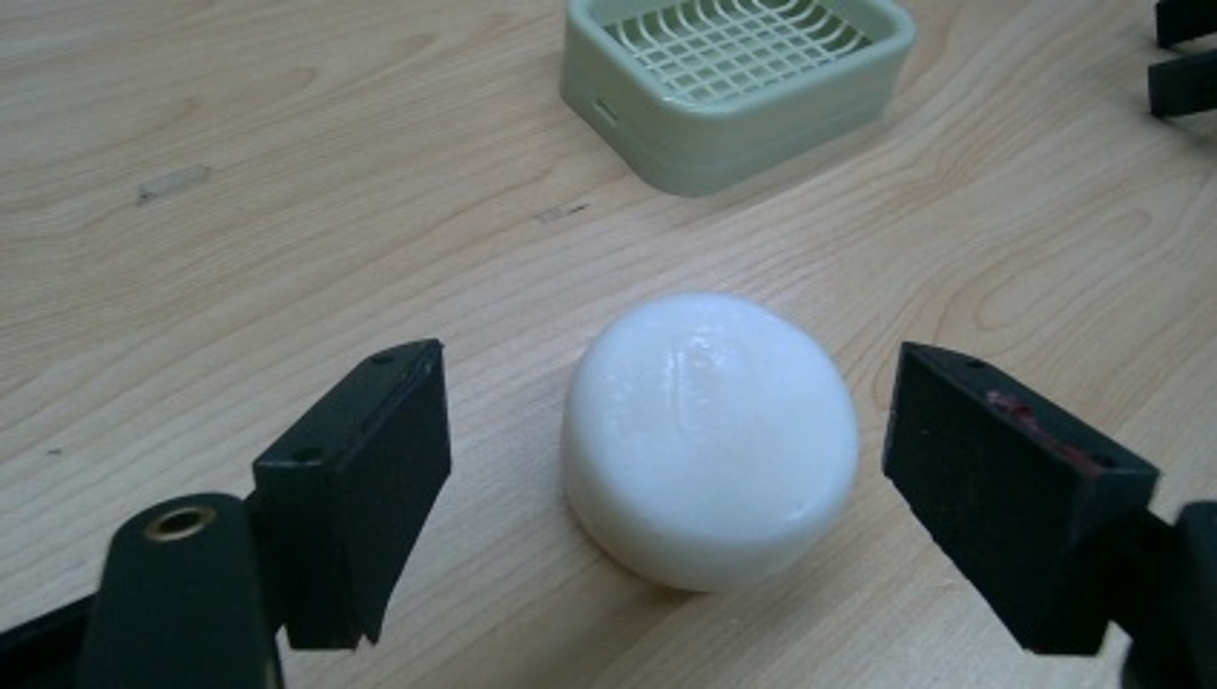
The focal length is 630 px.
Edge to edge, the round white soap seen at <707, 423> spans 62mm.
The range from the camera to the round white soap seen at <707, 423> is 129mm.
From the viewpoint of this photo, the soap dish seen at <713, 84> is 230mm away.
